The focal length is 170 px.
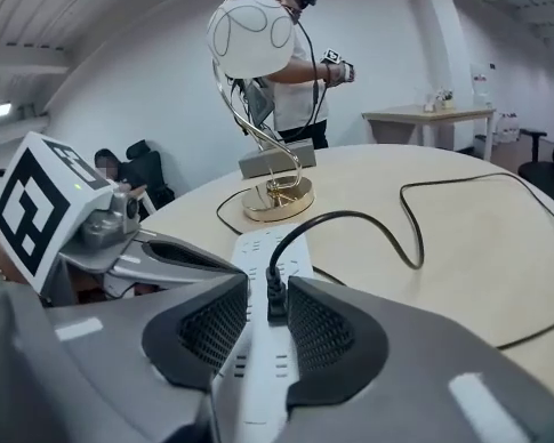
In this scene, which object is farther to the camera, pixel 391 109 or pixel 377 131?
pixel 377 131

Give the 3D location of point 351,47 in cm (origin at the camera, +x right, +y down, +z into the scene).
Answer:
(76.8, -168.8, 112.7)

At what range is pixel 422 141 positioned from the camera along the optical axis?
5.302 ft

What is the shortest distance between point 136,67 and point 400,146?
7.797 feet

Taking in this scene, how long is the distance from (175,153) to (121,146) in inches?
29.91

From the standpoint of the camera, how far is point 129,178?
127.7 centimetres

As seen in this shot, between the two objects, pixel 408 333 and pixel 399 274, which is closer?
pixel 408 333

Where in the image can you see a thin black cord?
[355,214]

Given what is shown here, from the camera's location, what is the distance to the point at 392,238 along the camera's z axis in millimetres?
194

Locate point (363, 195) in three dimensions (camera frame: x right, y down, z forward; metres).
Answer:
(0.155, -0.043, 0.288)

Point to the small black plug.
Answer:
(274,294)

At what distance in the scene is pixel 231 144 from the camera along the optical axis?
1628 mm

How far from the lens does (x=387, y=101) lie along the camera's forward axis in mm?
1420

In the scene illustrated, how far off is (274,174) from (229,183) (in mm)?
162

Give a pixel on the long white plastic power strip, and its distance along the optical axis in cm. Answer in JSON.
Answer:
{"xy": [262, 251], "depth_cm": 19.7}

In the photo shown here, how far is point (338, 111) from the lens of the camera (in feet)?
4.93

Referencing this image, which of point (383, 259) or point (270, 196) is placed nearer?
point (383, 259)

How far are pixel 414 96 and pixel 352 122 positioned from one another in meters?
0.88

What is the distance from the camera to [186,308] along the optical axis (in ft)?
0.23

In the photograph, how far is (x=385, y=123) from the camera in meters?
1.56
